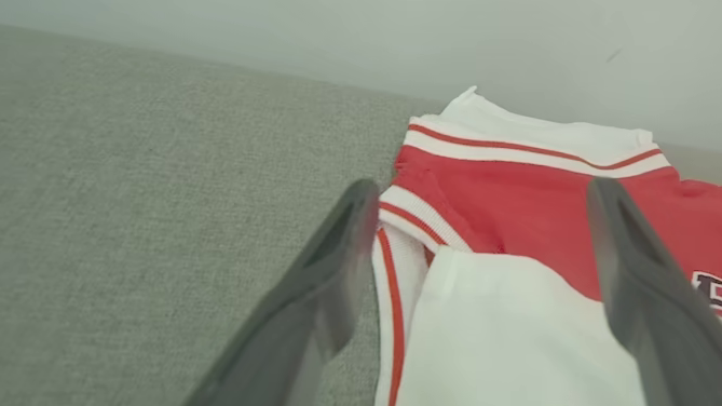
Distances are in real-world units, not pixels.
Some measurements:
<question>Next, the distance between the spot at pixel <651, 96> and the spot at pixel <608, 202>. Roughly is fine. Say it as you would aloud.</question>
<answer>forty-seven centimetres</answer>
<question>Need to know if the spot at pixel <608, 202> is further from the camera than the spot at pixel <651, 96>.</question>
<answer>no</answer>
<question>Quick one: depth of the spot at pixel <680, 83>? Roughly is fine. Say it as you would aloud.</question>
<answer>forty-six centimetres</answer>
<question>Identify whichever of the spot at pixel <44, 275> and the spot at pixel <624, 227> lies farther from the camera.</question>
<answer>the spot at pixel <44, 275></answer>
<question>What depth would a depth sensor at the camera report for the spot at pixel <358, 352>? Roughly is fine. Say it as you would aloud.</question>
<answer>eighteen centimetres</answer>
